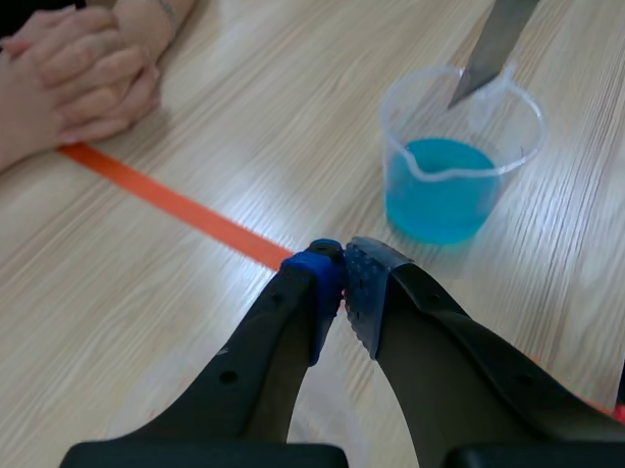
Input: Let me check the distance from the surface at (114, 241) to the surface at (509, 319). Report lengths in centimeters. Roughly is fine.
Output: 29 cm
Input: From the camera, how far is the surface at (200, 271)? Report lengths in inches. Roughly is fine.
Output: 11 in
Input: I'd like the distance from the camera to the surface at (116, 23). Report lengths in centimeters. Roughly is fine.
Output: 36 cm
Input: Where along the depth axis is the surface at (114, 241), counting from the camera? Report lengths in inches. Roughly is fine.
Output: 12 in
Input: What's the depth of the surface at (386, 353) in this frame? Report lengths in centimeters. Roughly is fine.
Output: 9 cm
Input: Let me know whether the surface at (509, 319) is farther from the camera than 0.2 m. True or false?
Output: true
